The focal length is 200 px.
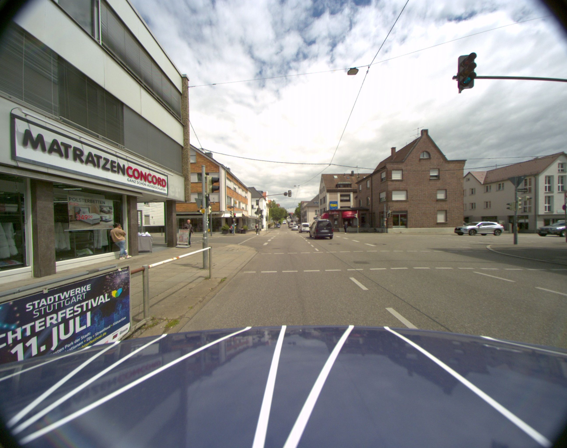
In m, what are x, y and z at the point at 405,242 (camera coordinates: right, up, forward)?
(10.05, -1.31, 16.49)

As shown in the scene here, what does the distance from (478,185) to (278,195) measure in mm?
34851

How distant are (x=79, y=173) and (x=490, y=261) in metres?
15.7

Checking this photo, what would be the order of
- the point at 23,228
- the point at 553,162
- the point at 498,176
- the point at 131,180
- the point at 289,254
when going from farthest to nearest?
the point at 498,176, the point at 553,162, the point at 289,254, the point at 131,180, the point at 23,228

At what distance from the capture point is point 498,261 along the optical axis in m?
8.30

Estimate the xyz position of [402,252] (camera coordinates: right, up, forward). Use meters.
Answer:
(6.51, -1.46, 11.03)

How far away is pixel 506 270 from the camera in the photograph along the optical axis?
6.85 metres

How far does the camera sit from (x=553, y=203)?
26370 millimetres

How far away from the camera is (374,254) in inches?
403

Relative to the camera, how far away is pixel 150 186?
9.57 m

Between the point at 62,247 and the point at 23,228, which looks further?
the point at 62,247

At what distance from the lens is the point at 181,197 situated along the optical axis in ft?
40.4

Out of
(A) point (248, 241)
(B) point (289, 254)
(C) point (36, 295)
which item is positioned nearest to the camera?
(C) point (36, 295)

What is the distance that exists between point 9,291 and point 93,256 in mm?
3545

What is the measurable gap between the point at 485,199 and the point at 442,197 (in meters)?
12.4

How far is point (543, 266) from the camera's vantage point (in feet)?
24.1

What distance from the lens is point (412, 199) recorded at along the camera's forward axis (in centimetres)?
2807

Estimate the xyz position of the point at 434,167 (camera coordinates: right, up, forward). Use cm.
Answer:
(2097, 819, 2788)

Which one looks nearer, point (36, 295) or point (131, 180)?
point (36, 295)

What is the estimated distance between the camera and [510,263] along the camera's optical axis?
25.8 ft

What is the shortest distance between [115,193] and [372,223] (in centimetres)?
3351

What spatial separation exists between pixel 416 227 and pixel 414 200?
387cm

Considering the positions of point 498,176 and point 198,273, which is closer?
point 198,273
